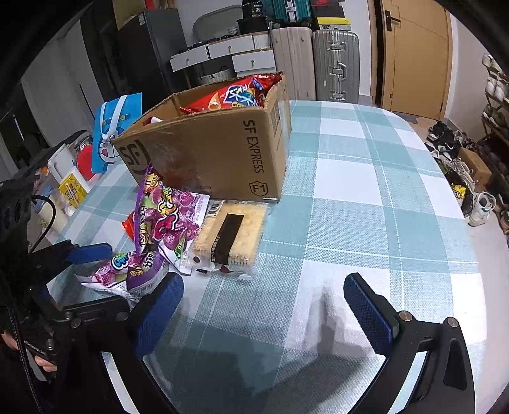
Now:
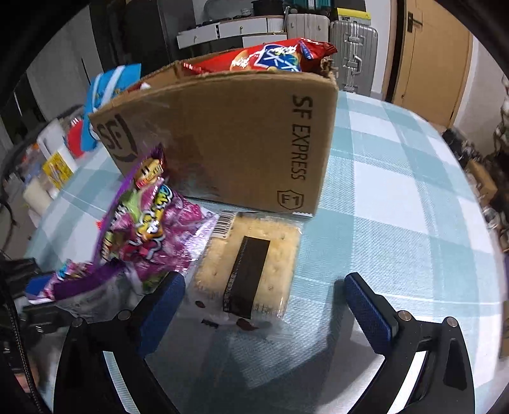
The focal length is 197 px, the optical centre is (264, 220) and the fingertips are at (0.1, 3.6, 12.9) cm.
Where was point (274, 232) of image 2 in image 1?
[247, 210]
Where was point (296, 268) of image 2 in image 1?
[264, 233]
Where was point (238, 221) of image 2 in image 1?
[224, 205]
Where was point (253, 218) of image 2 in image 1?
[234, 203]
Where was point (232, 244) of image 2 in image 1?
[219, 219]
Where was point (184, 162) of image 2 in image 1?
[185, 169]
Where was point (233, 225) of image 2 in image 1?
[220, 208]
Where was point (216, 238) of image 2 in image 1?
[209, 217]
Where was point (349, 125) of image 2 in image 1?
[319, 130]
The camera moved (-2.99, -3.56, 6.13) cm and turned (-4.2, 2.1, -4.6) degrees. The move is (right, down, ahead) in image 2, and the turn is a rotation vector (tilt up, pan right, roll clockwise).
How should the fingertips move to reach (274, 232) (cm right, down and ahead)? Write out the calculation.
Match in image 1: (247, 210)
Lens distortion: small
Corrected for the turn = (247, 210) rotated by (4.2, -2.1, 4.6) degrees = (241, 194)
Shift in y = 194 - 232 = -38 px
Pixels from centre = 194 - 220 = -26 px
Depth = (focal length × move down - pixels from centre × move ahead) / shift = (197 × (-3.56) - (-26) × 6.13) / (-38) = (-701.32 - (-159.38)) / (-38) = -541.94 / (-38) = 14.3 cm
Right of the camera = (x - centre x) × depth / focal length = (274 - 264) × 14.3 / 197 = 0.7 cm
Down from the camera = (y - centre y) × depth / focal length = (232 - 220) × 14.3 / 197 = 0.9 cm
From the fingertips = (right, down, depth) - fingertips = (0.7, 0.9, 14.3) - (0.1, 3.6, 12.9) = (0.6, -2.7, 1.4) cm
Between the fingers? no
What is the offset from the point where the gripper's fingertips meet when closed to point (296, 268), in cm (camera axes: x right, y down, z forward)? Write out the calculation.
Match in image 1: (264, 233)
Lens distortion: small
Corrected for the turn = (264, 233) rotated by (4.2, -2.1, 4.6) degrees = (256, 218)
Shift in y = 218 - 268 = -50 px
Pixels from centre = 218 - 220 = -2 px
Depth = (focal length × move down - pixels from centre × move ahead) / shift = (197 × (-3.56) - (-2) × 6.13) / (-50) = (-701.32 - (-12.26)) / (-50) = -689.06 / (-50) = 13.8 cm
Right of the camera ≈ 2.4 cm
Down from the camera ≈ 3.5 cm
From the fingertips = (right, down, depth) - fingertips = (2.4, 3.5, 13.8) - (0.1, 3.6, 12.9) = (2.3, -0.1, 0.9) cm
Between the fingers? maybe
